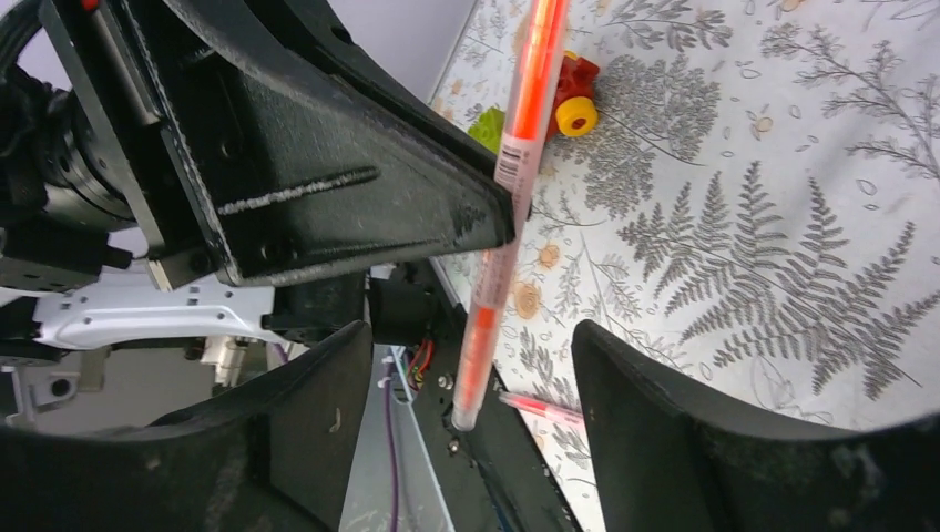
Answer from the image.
How far apart are the fingertips and the pink-red pen @ (562, 416) (m)? -> Around 0.191 m.
